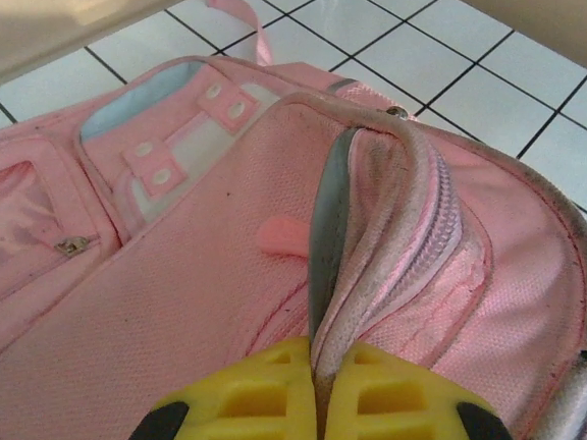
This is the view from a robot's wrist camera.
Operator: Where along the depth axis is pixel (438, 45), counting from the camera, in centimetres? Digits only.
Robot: 45.2
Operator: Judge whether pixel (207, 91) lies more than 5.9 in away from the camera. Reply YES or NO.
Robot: YES
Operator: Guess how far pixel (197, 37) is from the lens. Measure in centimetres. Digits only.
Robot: 43.6
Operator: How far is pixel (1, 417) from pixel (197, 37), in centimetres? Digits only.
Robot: 37.7
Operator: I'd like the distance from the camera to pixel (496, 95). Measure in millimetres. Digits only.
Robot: 416
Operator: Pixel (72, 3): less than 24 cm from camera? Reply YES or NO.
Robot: NO
